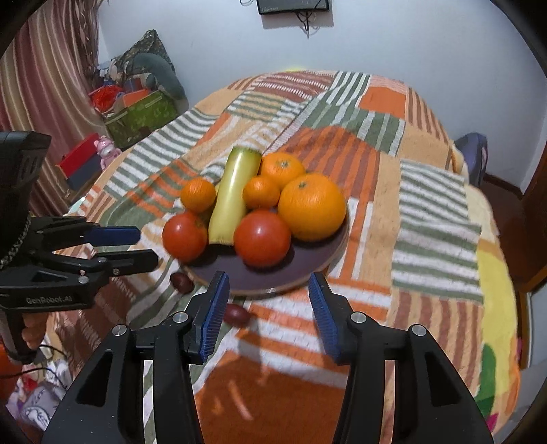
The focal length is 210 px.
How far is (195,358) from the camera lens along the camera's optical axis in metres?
0.062

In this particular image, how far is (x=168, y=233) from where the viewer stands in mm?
179

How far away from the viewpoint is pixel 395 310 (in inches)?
5.66

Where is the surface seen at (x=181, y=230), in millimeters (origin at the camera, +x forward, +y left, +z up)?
(177, 76, -3)

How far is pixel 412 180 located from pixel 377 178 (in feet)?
0.190

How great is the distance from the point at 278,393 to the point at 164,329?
0.109m

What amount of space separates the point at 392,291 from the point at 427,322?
47mm

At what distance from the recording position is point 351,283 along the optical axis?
0.561ft

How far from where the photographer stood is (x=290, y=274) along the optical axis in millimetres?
176

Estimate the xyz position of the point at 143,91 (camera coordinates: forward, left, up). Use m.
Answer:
(1.092, 0.892, 0.979)

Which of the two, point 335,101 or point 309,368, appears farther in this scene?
point 335,101

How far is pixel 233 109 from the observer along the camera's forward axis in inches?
17.52

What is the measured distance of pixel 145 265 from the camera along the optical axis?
5.58 inches

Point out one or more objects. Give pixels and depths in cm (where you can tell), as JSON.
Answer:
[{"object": "screen", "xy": [293, 7]}, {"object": "curtain", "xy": [63, 74]}, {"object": "dark round plate", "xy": [317, 259], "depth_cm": 18.1}]

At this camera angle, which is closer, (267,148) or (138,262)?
(138,262)

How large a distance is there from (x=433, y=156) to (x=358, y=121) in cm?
17.7

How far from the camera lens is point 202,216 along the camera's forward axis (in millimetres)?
204

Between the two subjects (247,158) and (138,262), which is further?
(247,158)
